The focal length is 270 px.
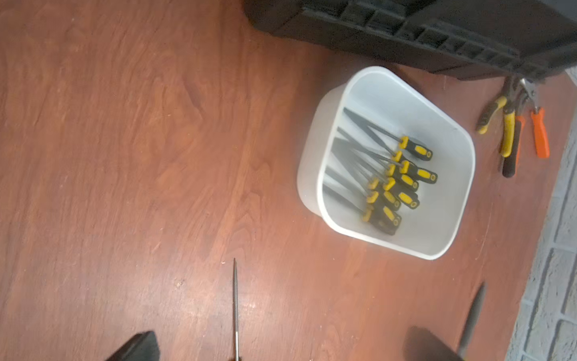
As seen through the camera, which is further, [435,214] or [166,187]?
[435,214]

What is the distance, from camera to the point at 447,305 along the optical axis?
1.656 ft

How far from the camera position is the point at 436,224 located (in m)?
0.388

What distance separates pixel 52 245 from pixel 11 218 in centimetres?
3.3

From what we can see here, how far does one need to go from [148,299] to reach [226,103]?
0.195 meters

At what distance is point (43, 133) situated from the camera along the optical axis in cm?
20.8

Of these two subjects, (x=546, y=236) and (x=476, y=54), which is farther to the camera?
(x=546, y=236)

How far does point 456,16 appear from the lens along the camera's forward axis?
0.768 feet

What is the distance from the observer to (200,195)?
269 millimetres

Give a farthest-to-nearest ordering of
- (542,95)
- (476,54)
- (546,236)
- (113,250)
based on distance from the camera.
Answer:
(546,236) > (542,95) > (476,54) > (113,250)

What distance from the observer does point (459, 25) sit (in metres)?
0.248

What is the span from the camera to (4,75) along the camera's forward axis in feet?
0.636

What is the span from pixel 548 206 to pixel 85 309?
91.9 cm

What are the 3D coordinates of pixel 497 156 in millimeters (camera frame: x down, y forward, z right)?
(-43, 528, 403)

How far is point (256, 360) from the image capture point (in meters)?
0.321

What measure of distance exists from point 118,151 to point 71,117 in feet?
0.131

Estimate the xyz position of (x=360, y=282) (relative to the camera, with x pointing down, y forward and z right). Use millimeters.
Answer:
(139, 389, 104)

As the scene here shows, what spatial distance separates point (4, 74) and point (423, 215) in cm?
47.7

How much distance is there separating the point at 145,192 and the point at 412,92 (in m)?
0.292

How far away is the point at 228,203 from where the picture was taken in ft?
0.931

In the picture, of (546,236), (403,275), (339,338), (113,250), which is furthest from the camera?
(546,236)

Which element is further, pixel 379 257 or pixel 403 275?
pixel 403 275

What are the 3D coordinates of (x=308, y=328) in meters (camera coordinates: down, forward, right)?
(0.184, 0.353, 0.026)
